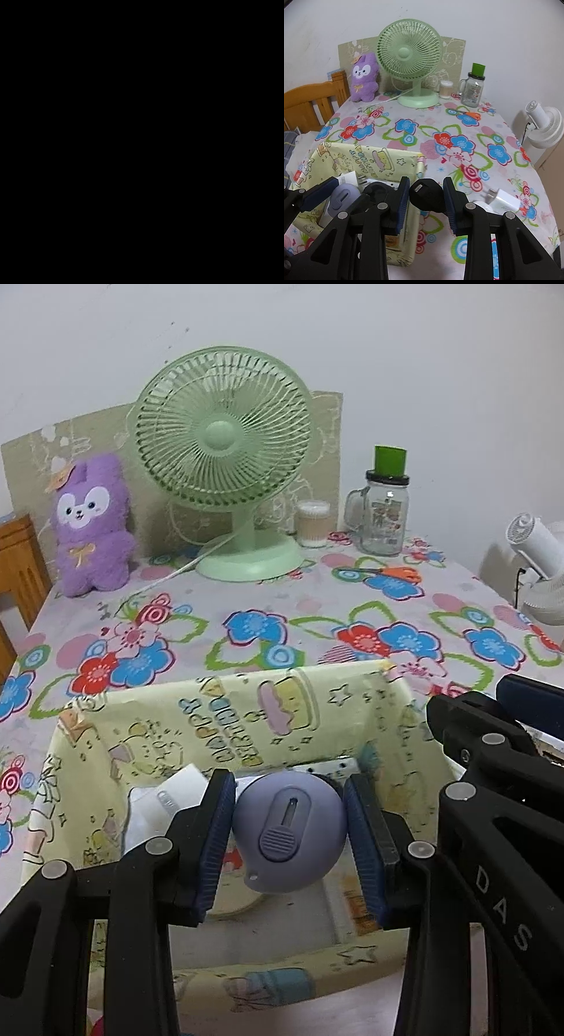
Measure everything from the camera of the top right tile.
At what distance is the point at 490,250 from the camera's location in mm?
39

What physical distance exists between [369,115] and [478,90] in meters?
0.43

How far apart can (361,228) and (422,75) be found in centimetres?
42.8

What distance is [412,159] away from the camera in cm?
19.7

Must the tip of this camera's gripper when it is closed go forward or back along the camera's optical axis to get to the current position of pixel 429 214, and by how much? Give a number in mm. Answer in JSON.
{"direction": "forward", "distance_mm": 85}

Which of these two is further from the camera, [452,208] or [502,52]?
[502,52]

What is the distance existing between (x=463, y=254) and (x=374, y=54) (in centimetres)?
70.7

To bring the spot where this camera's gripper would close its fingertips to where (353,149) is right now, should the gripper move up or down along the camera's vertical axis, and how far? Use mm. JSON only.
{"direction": "up", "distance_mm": 30}

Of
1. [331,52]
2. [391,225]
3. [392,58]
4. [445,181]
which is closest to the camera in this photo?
[391,225]

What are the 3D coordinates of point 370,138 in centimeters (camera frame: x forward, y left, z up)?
(35.3, 14.9, 0.6)

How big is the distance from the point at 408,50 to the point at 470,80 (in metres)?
0.28

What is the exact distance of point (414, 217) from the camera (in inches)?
4.90

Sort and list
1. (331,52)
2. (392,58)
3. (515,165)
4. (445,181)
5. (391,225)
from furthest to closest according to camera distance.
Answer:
(331,52)
(392,58)
(515,165)
(445,181)
(391,225)

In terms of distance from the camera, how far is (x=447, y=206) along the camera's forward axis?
3.46 inches

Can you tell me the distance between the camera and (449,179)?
111 mm

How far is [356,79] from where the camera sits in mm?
467

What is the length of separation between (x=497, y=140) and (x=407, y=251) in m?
0.39

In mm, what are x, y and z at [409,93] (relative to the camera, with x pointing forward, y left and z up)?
(538, 61, 197)

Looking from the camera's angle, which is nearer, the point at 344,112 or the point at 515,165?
the point at 515,165

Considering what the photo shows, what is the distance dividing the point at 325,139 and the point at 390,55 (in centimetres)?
33.4

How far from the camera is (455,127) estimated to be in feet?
1.35

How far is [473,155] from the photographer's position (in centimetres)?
32.6

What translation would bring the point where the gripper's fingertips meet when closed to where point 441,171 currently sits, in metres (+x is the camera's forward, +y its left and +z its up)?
(0.158, -0.035, -0.025)

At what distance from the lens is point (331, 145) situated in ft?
0.64

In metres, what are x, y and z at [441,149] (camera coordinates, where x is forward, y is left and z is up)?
(0.328, -0.044, -0.023)

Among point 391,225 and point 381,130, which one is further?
point 381,130

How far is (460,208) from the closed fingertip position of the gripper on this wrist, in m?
0.06
